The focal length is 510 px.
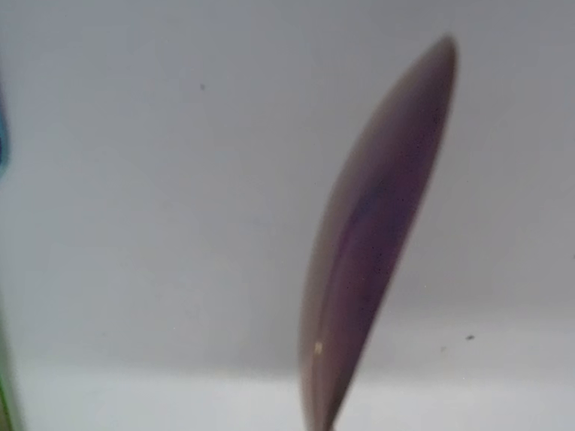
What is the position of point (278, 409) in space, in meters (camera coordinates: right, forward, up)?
(-0.002, 0.131, -0.048)

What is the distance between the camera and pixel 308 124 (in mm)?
110

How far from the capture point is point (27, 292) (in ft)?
0.420

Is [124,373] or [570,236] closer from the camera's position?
[570,236]

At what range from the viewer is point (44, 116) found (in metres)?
0.115

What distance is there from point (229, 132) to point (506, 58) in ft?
0.196

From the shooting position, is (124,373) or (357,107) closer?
(357,107)

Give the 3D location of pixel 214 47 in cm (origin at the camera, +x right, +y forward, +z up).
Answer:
(-1.4, 10.8, 3.1)

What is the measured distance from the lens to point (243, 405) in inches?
5.18

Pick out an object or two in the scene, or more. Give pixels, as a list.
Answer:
- purple metal spoon (376, 251)

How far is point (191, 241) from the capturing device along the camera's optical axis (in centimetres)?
12.0

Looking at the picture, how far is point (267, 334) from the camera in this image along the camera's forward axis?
12.5 cm

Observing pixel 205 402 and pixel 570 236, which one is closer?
pixel 570 236

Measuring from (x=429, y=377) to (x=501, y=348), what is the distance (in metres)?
0.020

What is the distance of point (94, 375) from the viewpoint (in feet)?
0.435

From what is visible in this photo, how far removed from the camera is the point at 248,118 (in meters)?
0.111

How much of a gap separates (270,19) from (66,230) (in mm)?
63

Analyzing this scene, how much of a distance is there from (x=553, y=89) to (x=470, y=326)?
2.15 inches
